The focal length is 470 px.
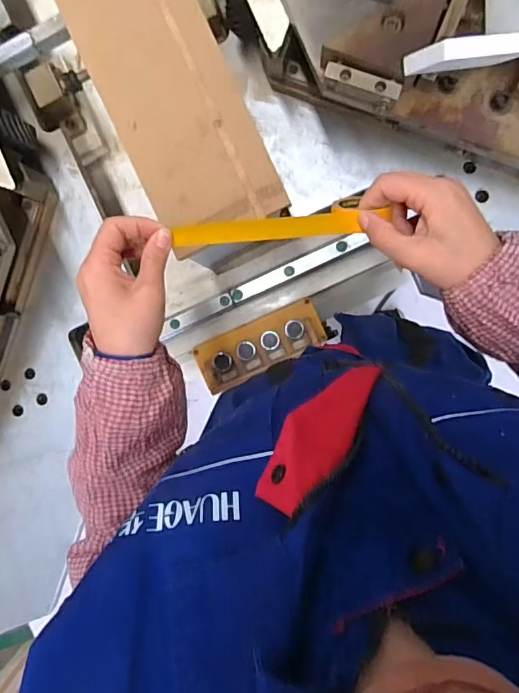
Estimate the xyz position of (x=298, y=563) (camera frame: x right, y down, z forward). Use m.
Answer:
(0.018, 0.097, 0.211)

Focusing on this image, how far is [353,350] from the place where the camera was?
0.539m

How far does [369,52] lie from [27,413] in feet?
2.003

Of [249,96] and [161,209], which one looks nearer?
[161,209]

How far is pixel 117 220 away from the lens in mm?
355

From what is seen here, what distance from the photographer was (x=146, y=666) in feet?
0.718

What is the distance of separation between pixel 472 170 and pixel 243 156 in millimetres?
303

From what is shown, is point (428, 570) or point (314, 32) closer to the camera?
point (428, 570)

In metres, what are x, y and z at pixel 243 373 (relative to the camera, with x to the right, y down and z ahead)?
(-0.024, 0.040, 0.700)

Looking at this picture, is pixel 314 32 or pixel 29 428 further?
pixel 29 428

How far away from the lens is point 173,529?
27.0 cm

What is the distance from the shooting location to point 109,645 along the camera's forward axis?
0.229 meters

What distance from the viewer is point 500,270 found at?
32.9cm

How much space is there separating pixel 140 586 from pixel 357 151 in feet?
1.833

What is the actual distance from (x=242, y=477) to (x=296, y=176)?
45.1 centimetres

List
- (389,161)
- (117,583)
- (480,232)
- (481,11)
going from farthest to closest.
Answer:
(389,161), (481,11), (480,232), (117,583)

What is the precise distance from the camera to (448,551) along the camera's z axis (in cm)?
21.7

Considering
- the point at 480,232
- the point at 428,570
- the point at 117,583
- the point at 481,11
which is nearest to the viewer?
the point at 428,570

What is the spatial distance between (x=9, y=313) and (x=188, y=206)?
0.288m

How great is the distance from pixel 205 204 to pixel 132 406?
0.255m

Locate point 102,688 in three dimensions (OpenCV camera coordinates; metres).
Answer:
(-0.073, 0.158, 0.218)

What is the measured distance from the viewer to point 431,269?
0.340 meters

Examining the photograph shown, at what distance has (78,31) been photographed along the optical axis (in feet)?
1.634
